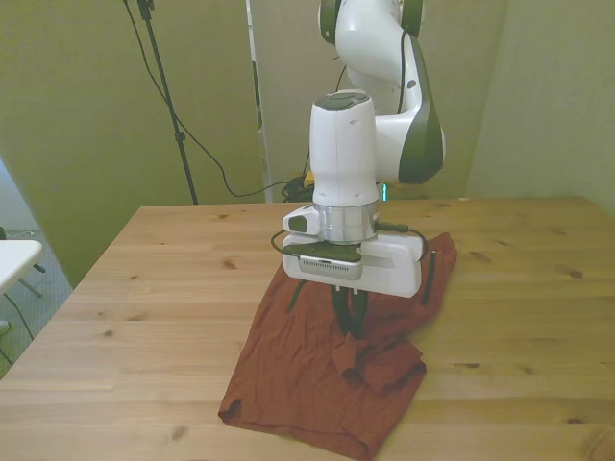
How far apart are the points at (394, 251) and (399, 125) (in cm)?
17.3
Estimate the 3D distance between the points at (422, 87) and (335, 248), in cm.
26.9
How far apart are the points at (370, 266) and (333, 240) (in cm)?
6.3
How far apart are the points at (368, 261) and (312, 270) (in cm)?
8.8
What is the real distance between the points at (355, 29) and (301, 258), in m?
0.375
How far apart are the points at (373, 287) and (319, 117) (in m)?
0.233
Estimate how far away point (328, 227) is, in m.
0.484
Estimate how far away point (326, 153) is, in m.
0.453
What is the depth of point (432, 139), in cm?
50.1
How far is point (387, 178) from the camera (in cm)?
53.9
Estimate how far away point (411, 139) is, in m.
0.502
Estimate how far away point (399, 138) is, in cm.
50.7
